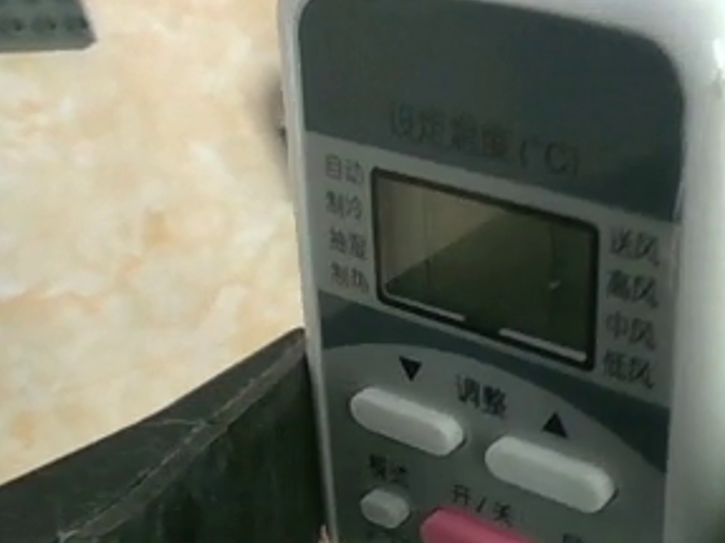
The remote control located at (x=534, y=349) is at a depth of 0.114 metres.
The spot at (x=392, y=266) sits 0.123 metres from the camera.
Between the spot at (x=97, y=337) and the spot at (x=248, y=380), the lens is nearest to the spot at (x=248, y=380).
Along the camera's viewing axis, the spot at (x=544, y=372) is 0.114 metres out.
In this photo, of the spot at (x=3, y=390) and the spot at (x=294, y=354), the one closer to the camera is the spot at (x=294, y=354).
